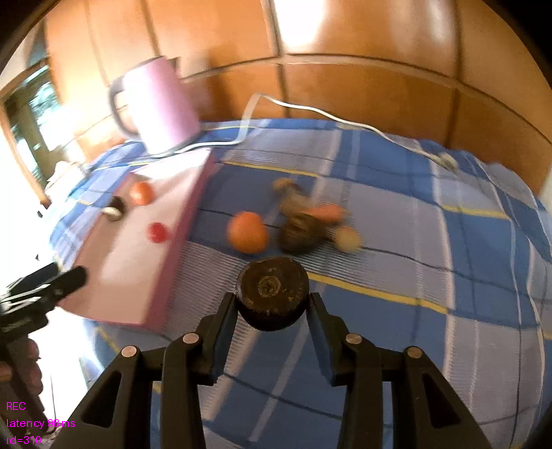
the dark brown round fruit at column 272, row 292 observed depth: 4.2 inches.
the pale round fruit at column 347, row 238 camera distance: 7.3 inches.
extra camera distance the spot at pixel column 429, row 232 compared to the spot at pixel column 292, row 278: 3.2 inches.
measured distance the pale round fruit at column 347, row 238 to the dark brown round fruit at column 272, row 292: 4.3 inches.
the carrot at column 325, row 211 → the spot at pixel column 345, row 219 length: 1.1 inches.
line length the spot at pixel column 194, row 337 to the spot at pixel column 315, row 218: 6.2 inches.
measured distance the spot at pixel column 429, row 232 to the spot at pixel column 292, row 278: 7.5 inches.
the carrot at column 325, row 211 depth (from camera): 8.4 inches.
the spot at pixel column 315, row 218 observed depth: 7.9 inches.
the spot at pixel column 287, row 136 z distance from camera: 14.5 inches.
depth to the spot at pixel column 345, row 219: 8.8 inches.
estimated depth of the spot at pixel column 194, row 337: 2.9 inches.
